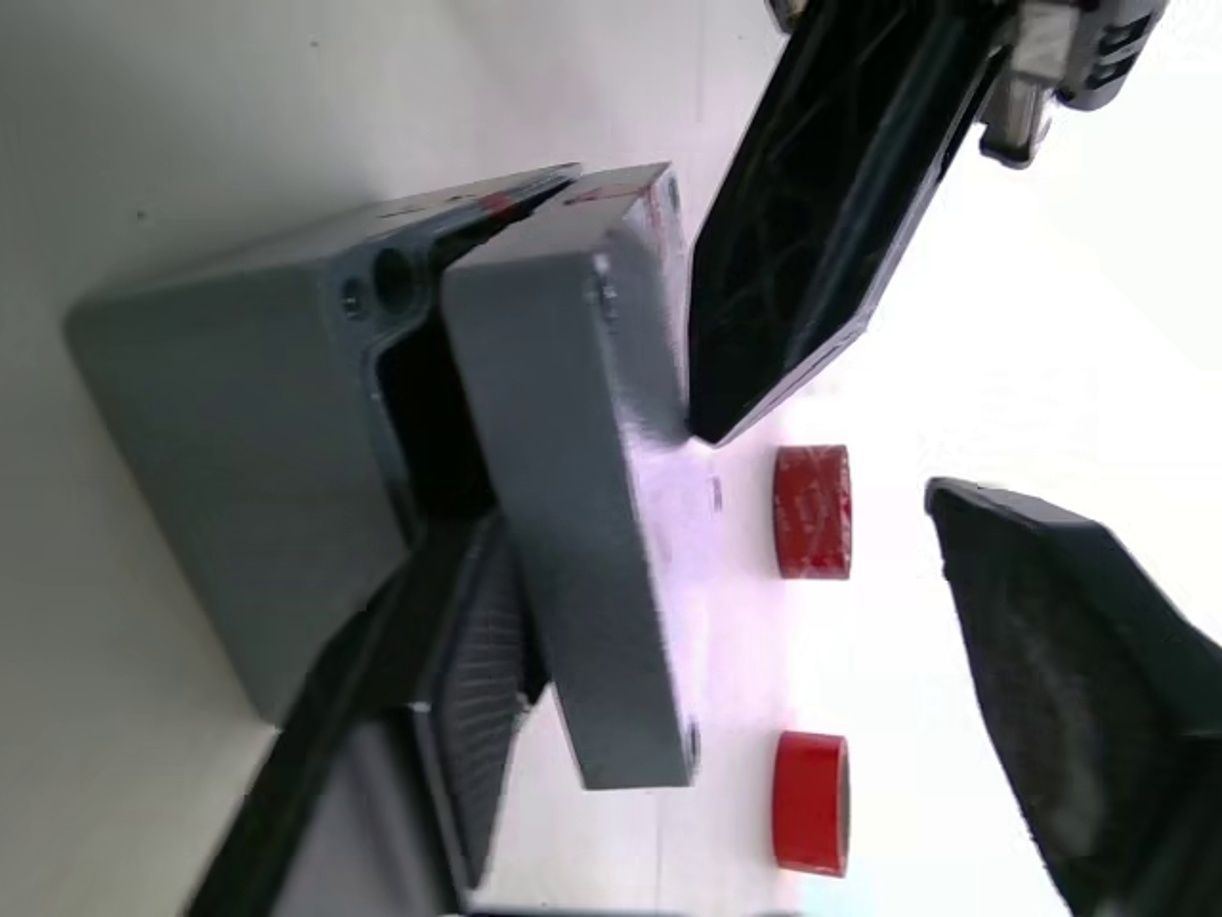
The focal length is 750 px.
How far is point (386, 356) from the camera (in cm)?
8.6
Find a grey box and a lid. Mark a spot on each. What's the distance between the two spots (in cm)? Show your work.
Grey box: at (566, 310), depth ~ 7.4 cm
Lid: at (875, 94), depth ~ 9.5 cm
Difference in the image plane ~ 4.9 cm
Depth difference = 9.5 - 7.4 = 2.1 cm
Distance = sqrt(difference in the image plane**2 + depth difference**2) = sqrt(4.9**2 + 2.1**2) = 5.3 cm
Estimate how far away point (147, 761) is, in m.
0.090
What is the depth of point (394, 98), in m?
0.137
